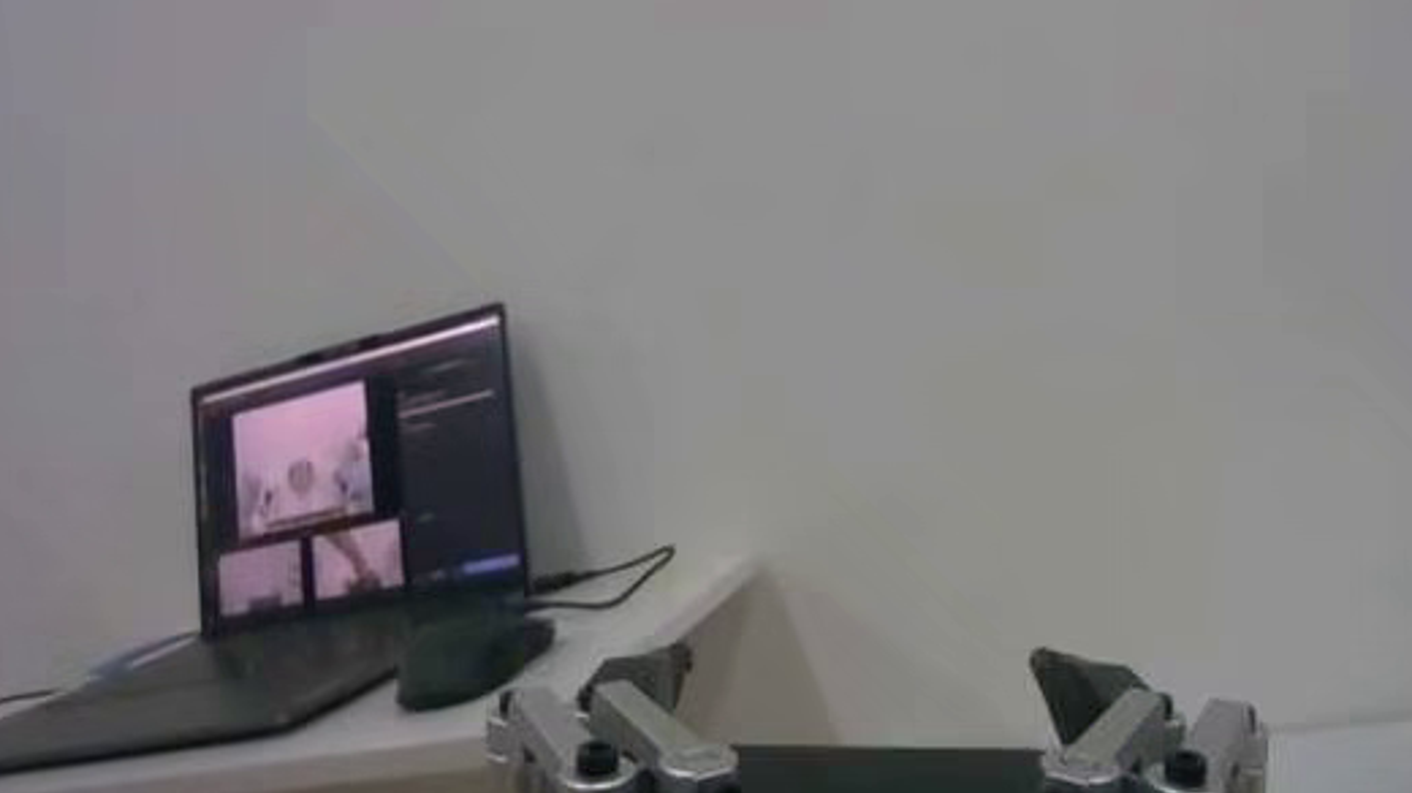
### Farther one, the laptop or the mouse?
laptop

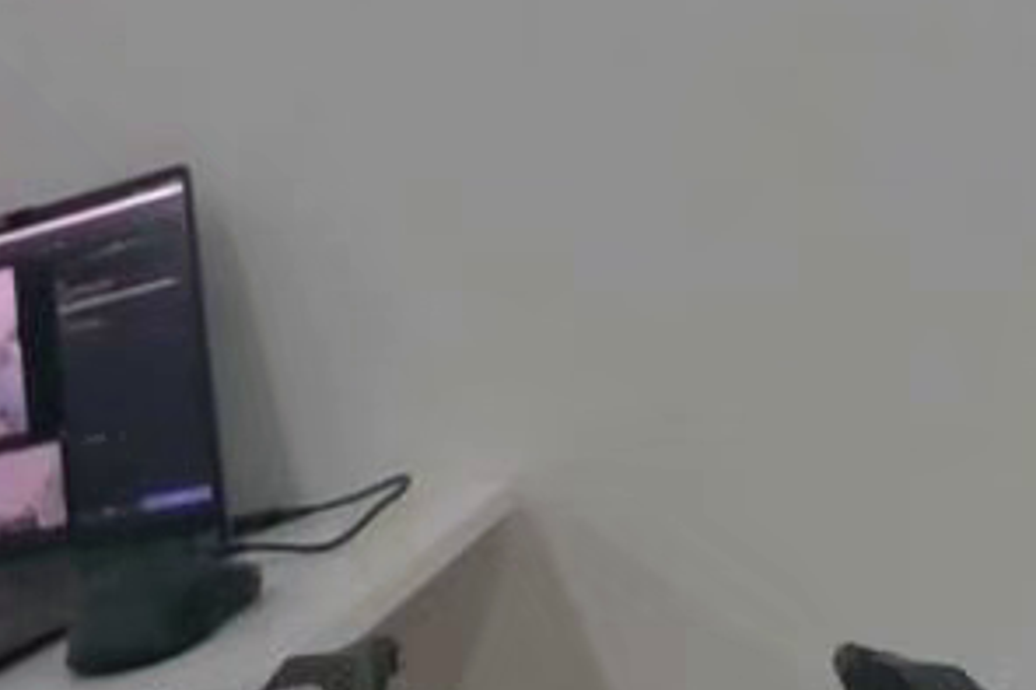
### Farther one, the laptop or the mouse?
laptop

